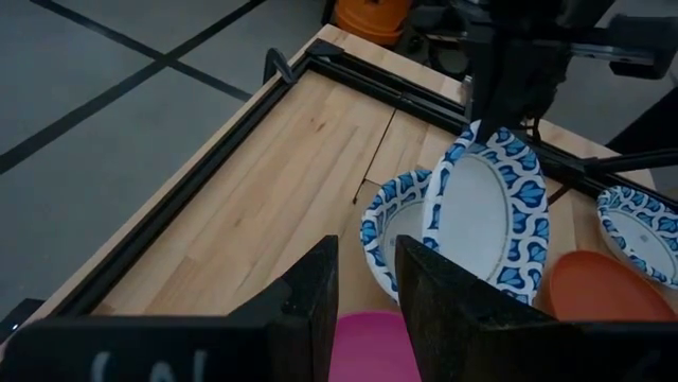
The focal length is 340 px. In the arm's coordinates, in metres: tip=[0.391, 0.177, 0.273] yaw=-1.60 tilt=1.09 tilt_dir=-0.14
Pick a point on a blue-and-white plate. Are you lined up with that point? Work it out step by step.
Blue-and-white plate: pixel (387, 229)
Spot straight below the gripper: below the picture
Error right in the picture ≈ 0.083 m
Error up in the picture ≈ 0.164 m
Picture right, in the arm's axes = (cos(yaw), sin(yaw)) = (cos(-1.60), sin(-1.60)) = (-0.029, -1.000)
Picture up, in the arm's axes = (-sin(yaw), cos(yaw)) = (1.000, -0.029)
Move = error right × picture right + error up × picture up = 0.083 × (-0.029, -1.000) + 0.164 × (1.000, -0.029) = (0.162, -0.088) m
Target = tip + move = (0.391, 0.177) + (0.162, -0.088) = (0.553, 0.089) m
Length of the move = √(0.162² + (-0.088)²) = 0.184 m
Lined up (within 0.02 m)? 0.184 ≥ 0.02, so no
